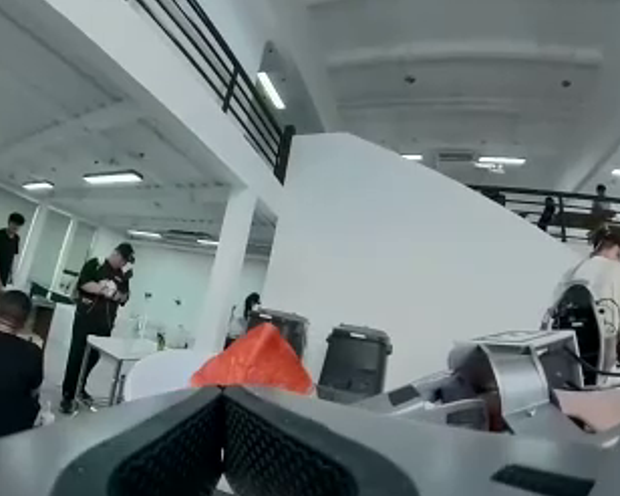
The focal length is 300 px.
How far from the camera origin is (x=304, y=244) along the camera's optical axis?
4.042 metres

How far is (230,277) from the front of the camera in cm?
316.1

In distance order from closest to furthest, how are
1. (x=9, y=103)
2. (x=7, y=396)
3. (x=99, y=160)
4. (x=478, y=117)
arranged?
(x=7, y=396) → (x=9, y=103) → (x=99, y=160) → (x=478, y=117)

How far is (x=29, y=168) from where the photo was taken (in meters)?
3.635

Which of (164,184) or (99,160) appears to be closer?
(99,160)

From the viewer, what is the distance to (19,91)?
6.212ft

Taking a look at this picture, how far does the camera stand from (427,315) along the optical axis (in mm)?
3662

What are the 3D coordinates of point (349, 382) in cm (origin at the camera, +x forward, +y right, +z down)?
(273.4, 39.3, 121.2)

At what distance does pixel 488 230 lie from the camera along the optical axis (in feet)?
12.341

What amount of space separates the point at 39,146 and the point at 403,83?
644.1 centimetres

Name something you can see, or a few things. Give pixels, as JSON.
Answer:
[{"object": "slice", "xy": [254, 361]}]

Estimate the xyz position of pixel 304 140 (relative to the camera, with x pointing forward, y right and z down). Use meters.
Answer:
(4.410, -0.031, -1.586)

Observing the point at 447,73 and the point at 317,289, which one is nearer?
the point at 317,289

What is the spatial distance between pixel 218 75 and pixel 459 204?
3231 millimetres

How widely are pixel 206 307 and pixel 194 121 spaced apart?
1890mm

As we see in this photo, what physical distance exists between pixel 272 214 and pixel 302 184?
62.0cm

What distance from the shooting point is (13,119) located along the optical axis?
92.42 inches

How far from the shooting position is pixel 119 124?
7.572 feet
